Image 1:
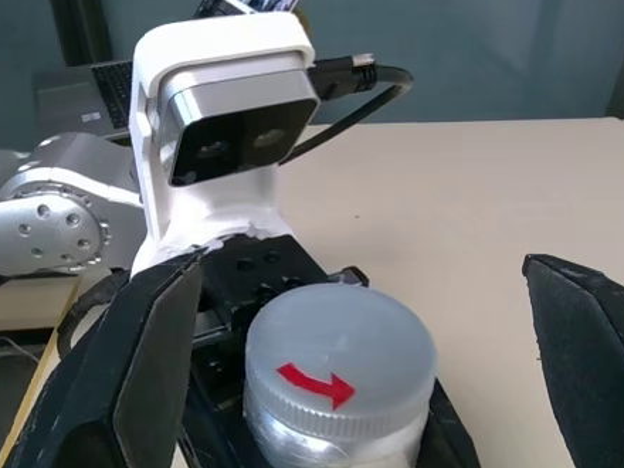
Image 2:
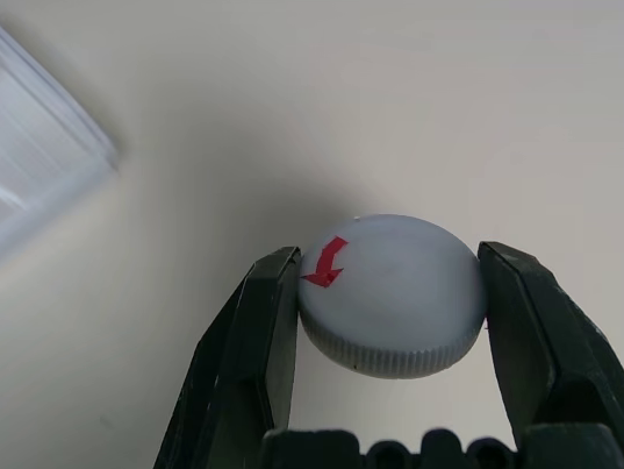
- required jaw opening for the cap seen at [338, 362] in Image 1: 1.7 inches
